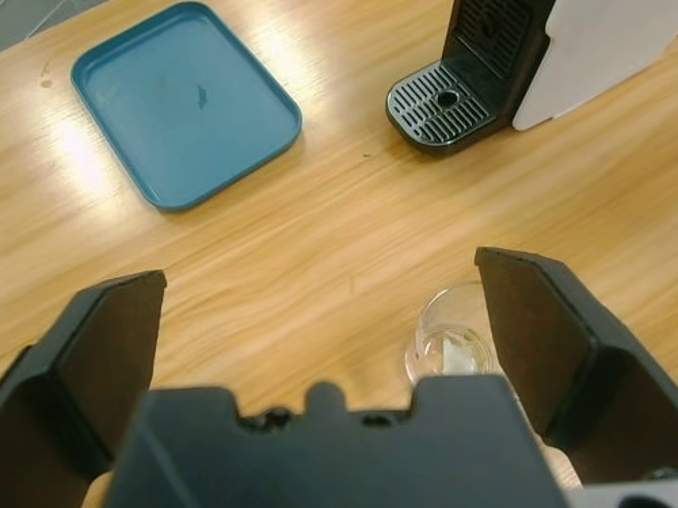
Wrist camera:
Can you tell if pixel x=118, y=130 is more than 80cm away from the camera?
No
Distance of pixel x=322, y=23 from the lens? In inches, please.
It's 18.6in away.
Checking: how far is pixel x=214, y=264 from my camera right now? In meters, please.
Roughly 0.353m.
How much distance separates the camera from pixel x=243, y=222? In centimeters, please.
Around 36.9cm.
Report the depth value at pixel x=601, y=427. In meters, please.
Roughly 0.076m.
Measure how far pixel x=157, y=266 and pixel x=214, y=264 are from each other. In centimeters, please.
Around 5.2cm.
